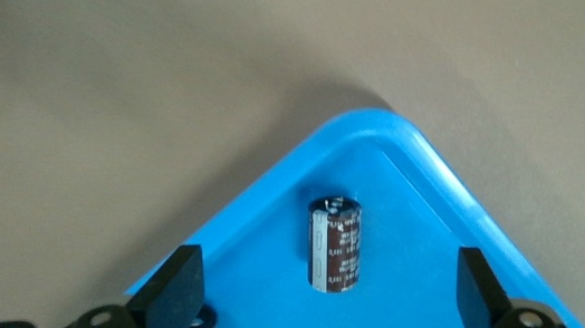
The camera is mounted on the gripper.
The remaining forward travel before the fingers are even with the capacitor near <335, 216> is 3 inches.
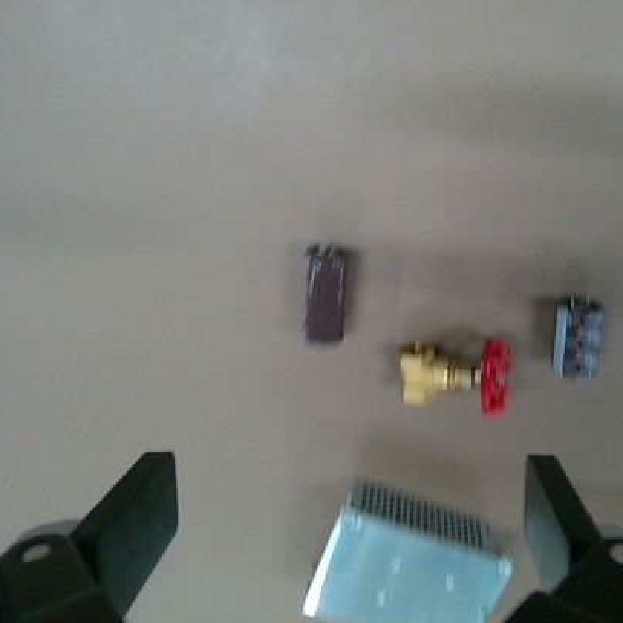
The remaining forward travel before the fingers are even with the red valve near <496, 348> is 9 inches.
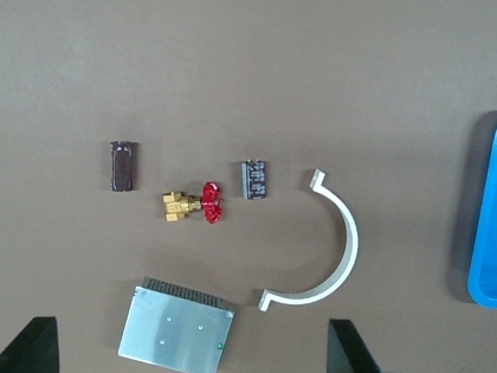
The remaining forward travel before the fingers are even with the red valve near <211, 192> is 16 inches.
